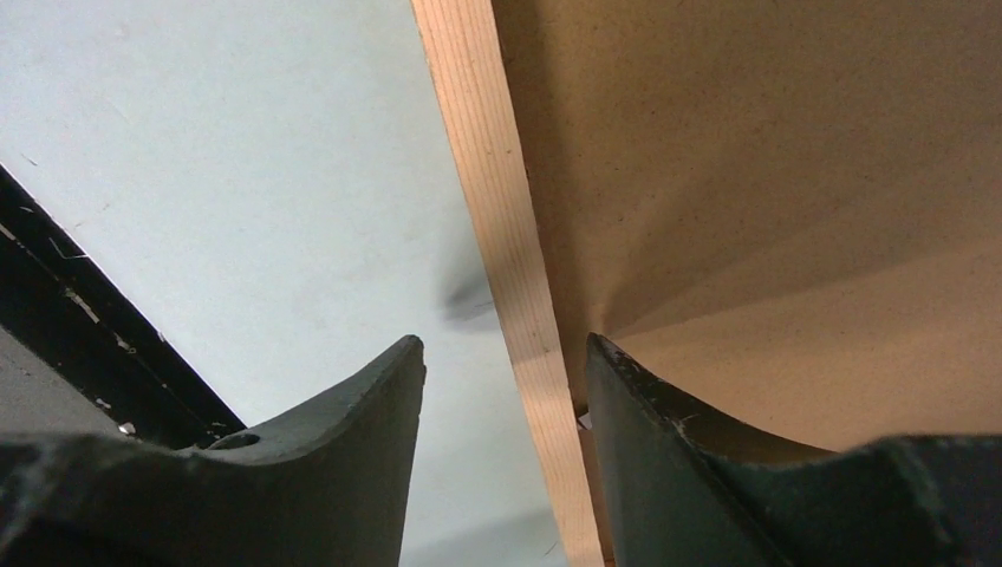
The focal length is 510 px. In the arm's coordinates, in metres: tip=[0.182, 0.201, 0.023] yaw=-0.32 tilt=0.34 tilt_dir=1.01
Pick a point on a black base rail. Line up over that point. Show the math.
Black base rail: pixel (71, 319)
Going straight down, the gripper lands at: (503, 344)
Offset right in the image ≈ -0.130 m
Offset up in the image ≈ 0.005 m
Image right, in the arm's axes = (cos(yaw), sin(yaw)) = (cos(-0.32), sin(-0.32)) = (0.949, -0.315)
Image up, in the arm's axes = (-sin(yaw), cos(yaw)) = (0.315, 0.949)
Move = offset right · image right + offset up · image up = -0.130 · (0.949, -0.315) + 0.005 · (0.315, 0.949) = (-0.122, 0.046) m
New position = tip + move = (0.182, 0.201) + (-0.122, 0.046) = (0.060, 0.247) m
Distance to move = √((-0.122)² + 0.046²) = 0.130 m
Already lined up (within 0.02 m)? 0.130 ≥ 0.02, so no
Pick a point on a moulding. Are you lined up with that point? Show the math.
Moulding: pixel (486, 176)
Going straight down, the gripper lands at: (503, 344)
Offset right in the image ≈ -0.005 m
Offset up in the image ≈ 0.055 m
Image right, in the arm's axes = (cos(yaw), sin(yaw)) = (cos(-0.32), sin(-0.32)) = (0.949, -0.315)
Image up, in the arm's axes = (-sin(yaw), cos(yaw)) = (0.315, 0.949)
Move = offset right · image right + offset up · image up = -0.005 · (0.949, -0.315) + 0.055 · (0.315, 0.949) = (0.013, 0.054) m
New position = tip + move = (0.182, 0.201) + (0.013, 0.054) = (0.195, 0.255) m
Distance to move = √(0.013² + 0.054²) = 0.056 m
Lined up (within 0.02 m)? 0.056 ≥ 0.02, so no
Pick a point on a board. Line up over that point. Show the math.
Board: pixel (769, 176)
Going straight down, the gripper lands at: (503, 344)
Offset right in the image ≈ 0.069 m
Offset up in the image ≈ 0.049 m
Image right, in the arm's axes = (cos(yaw), sin(yaw)) = (cos(-0.32), sin(-0.32)) = (0.949, -0.315)
Image up, in the arm's axes = (-sin(yaw), cos(yaw)) = (0.315, 0.949)
Move = offset right · image right + offset up · image up = 0.069 · (0.949, -0.315) + 0.049 · (0.315, 0.949) = (0.081, 0.025) m
New position = tip + move = (0.182, 0.201) + (0.081, 0.025) = (0.263, 0.226) m
Distance to move = √(0.081² + 0.025²) = 0.085 m
Already lined up (within 0.02 m)? 0.085 ≥ 0.02, so no
